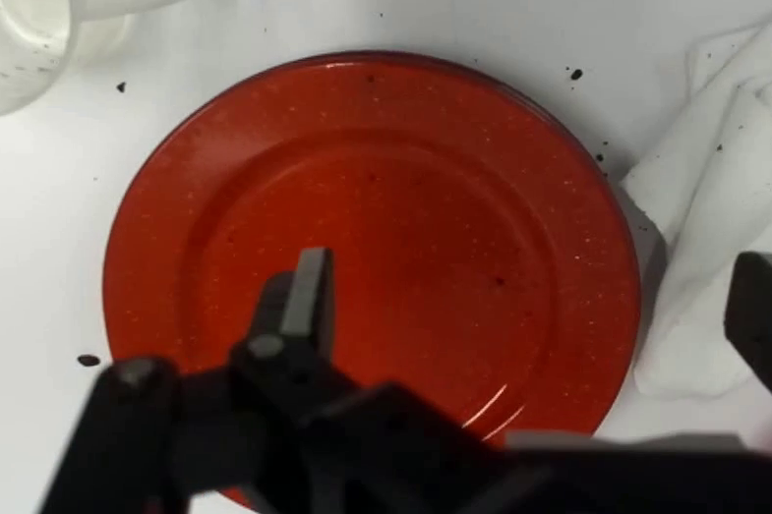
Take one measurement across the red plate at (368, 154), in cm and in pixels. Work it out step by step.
Physical size ≈ 23.9 cm
Edge pixels: (136, 178), (638, 286)
Size in pixels = √((638 − 136)² + (286 − 178)²) = 513 px
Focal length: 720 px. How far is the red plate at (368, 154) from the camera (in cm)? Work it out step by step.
Distance from the camera = focal length × physical size ÷ size in pixels = 720 × 23.9 ÷ 513 = 33.5 cm
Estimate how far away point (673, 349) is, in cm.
35.8
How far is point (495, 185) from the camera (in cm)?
33.9
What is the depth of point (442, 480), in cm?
8.2
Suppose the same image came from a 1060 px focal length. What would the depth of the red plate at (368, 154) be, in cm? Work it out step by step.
Distance from the camera = focal length × physical size ÷ size in pixels = 1060 × 23.9 ÷ 513 = 49.4 cm
